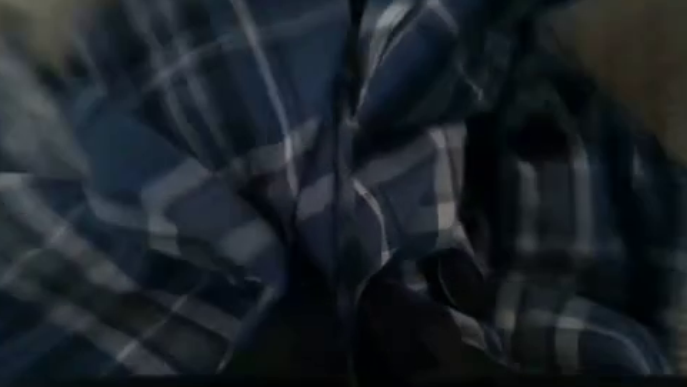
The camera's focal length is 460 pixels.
I wonder if point (276, 329) is further away from the camera than point (652, 386). -> yes
Range to point (422, 314)? Reply in plain English. -> The z-distance from the camera to point (422, 314) is 7.7 cm.
which one closer to camera, point (336, 340) or point (372, 279)? Reply in plain English. -> For point (336, 340) versus point (372, 279), closer to the camera is point (336, 340).
Can you see whether point (294, 360) or point (377, 293) is farther from the camera? Reply in plain English. -> Of the pair point (294, 360) and point (377, 293), the one farther out is point (377, 293).
